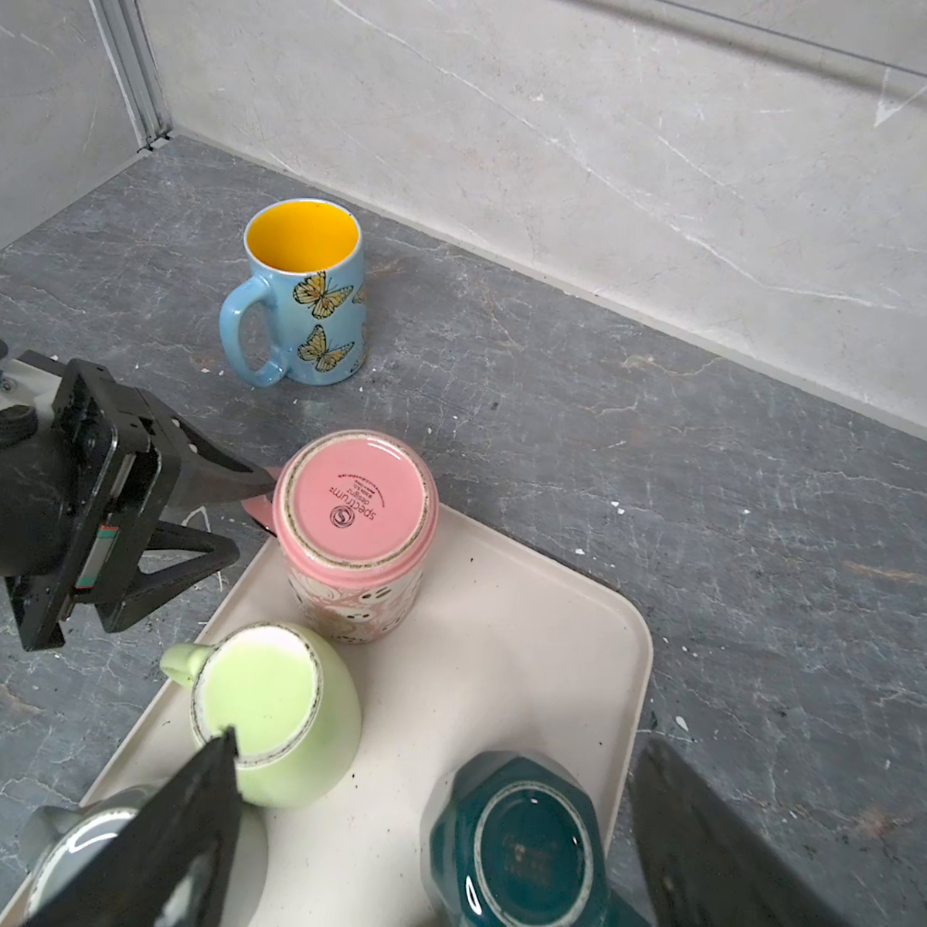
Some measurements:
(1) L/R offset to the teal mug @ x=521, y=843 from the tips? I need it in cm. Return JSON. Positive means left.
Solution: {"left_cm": -2.9}
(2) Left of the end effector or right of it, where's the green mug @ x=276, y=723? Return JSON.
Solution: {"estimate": "left"}
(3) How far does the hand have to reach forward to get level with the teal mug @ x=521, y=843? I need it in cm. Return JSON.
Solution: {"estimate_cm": 5.8}
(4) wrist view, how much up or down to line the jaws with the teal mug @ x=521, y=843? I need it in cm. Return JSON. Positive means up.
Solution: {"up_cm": -12.8}
